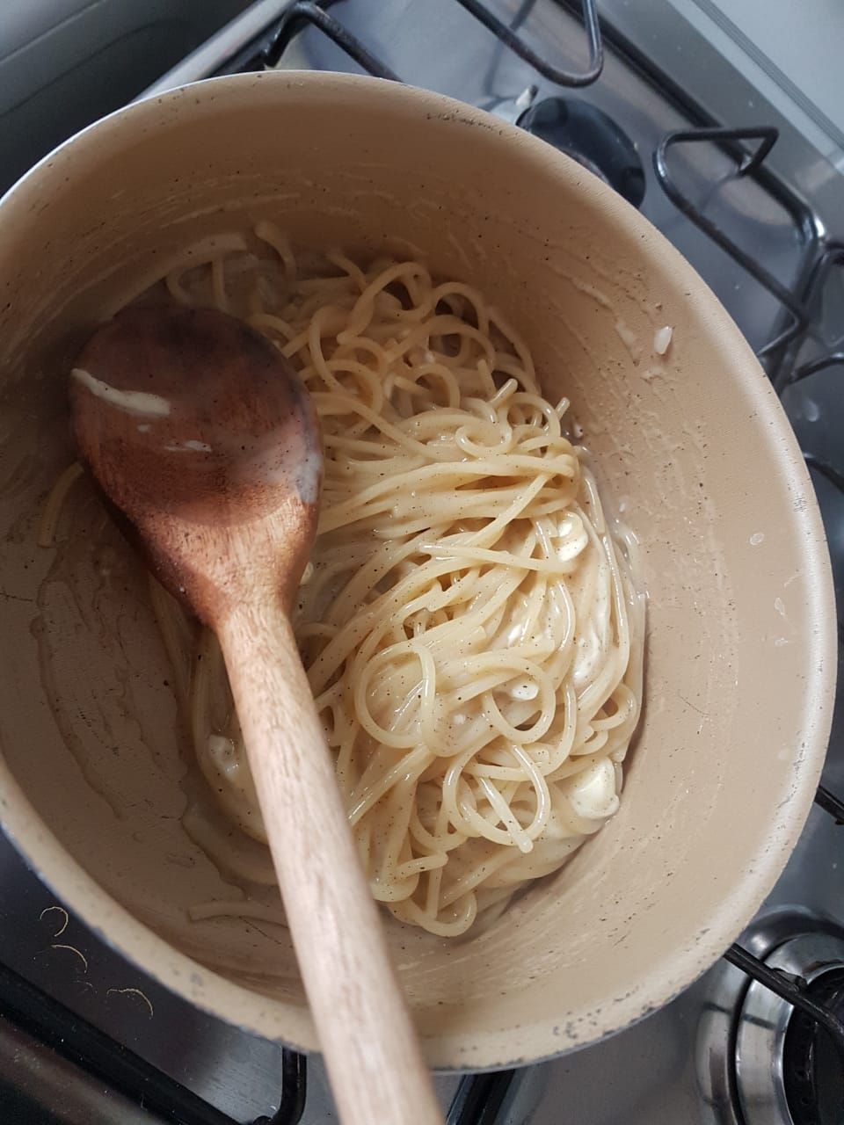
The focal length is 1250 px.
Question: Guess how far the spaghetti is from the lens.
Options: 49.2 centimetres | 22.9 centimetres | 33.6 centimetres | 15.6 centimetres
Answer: 33.6 centimetres

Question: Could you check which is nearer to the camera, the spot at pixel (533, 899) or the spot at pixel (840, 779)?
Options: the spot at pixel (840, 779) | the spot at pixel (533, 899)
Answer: the spot at pixel (533, 899)

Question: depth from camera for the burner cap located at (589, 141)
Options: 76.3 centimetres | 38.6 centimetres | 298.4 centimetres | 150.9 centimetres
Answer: 38.6 centimetres

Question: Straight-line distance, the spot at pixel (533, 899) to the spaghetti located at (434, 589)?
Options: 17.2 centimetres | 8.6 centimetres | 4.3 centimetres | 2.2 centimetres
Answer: 8.6 centimetres

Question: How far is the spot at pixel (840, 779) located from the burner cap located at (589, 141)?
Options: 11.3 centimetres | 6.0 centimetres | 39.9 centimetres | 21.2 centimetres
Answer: 21.2 centimetres

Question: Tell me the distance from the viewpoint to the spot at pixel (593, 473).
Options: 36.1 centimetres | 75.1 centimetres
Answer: 36.1 centimetres

